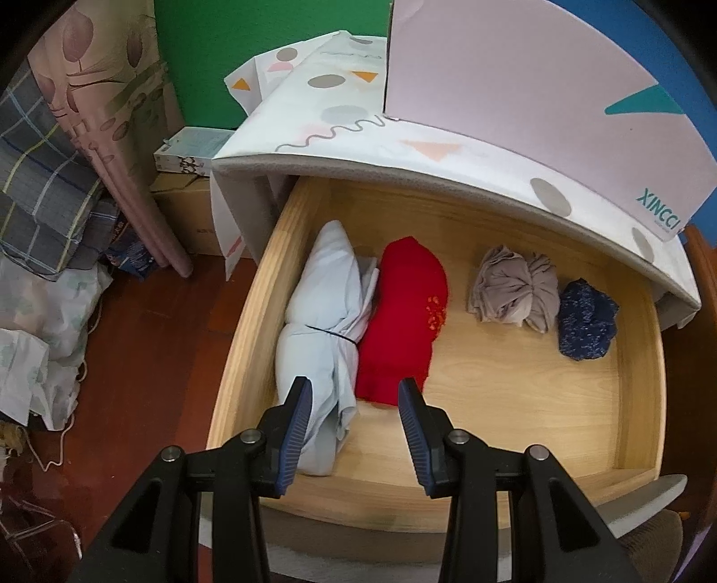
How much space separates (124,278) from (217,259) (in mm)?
328

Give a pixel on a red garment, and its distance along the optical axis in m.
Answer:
(407, 314), 0.181 m

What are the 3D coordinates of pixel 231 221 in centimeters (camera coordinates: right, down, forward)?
(-10.4, -5.9, 20.5)

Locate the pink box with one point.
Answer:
(514, 90)

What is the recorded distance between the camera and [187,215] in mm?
471

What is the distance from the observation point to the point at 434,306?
0.19 metres

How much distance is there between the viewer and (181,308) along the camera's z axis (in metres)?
0.55

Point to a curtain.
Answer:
(111, 112)

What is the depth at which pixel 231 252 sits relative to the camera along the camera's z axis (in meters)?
0.26

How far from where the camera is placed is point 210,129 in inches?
17.88

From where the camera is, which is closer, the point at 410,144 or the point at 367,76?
the point at 410,144

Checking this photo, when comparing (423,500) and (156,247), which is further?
(156,247)

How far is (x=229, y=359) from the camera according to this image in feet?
0.46

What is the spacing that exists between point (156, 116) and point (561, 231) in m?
0.63

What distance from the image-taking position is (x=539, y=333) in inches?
8.88

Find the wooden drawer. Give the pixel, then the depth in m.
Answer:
(251, 314), 0.154 m

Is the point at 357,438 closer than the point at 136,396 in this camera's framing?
Yes

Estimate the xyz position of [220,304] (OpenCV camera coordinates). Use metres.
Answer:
(-0.306, 0.026, 0.558)

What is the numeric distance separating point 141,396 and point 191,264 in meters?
0.34

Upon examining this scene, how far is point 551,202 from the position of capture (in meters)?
0.12

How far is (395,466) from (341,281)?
143 mm
